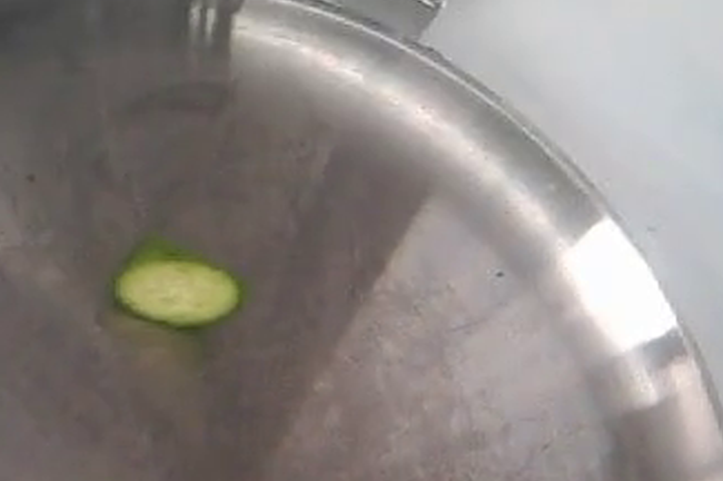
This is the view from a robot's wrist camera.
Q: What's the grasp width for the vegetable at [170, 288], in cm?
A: ~1.7cm
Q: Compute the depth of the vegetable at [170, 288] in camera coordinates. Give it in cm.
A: ~23.7cm
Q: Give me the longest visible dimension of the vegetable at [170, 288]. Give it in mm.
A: ~25mm
